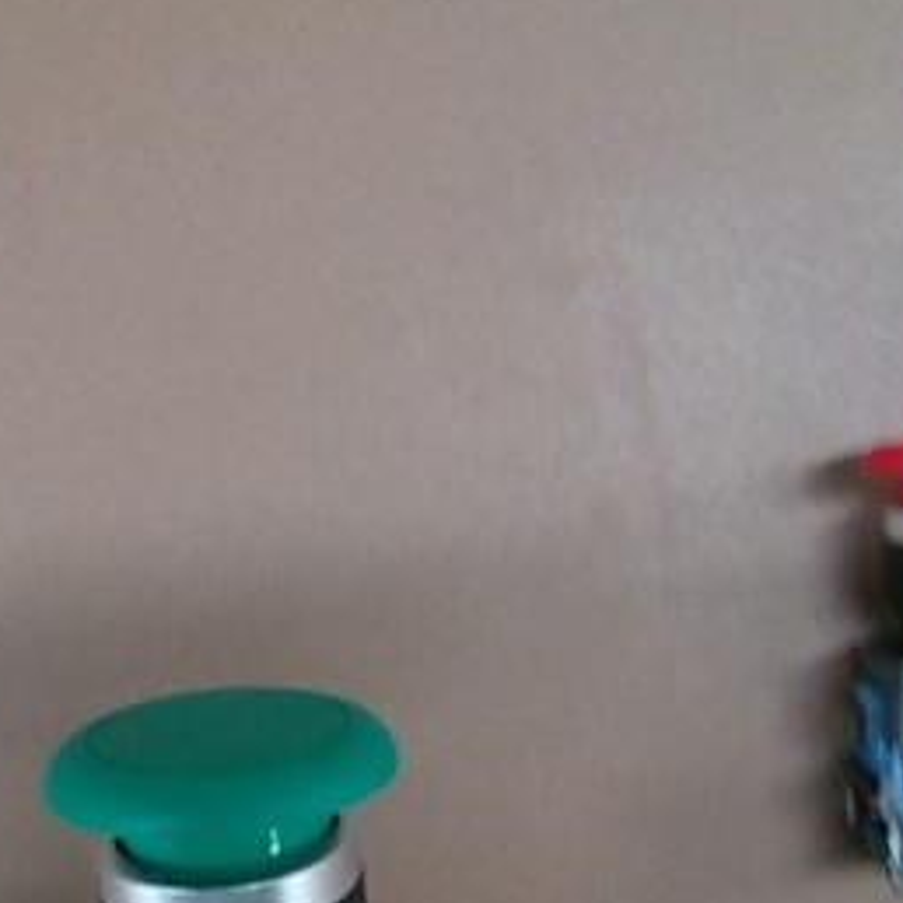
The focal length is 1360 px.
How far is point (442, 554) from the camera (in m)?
0.262
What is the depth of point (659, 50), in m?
0.252
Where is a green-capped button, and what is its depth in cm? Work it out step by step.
Position in the image: (225, 785)
Edge pixels: (47, 785), (383, 785)
Apparent size = 383 - 47 = 336 px
Physical size: about 3.6 cm
Depth = focal length * physical size / apparent size = 1360 * 3.6 / 336 = 14.6 cm
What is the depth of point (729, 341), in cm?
25.5
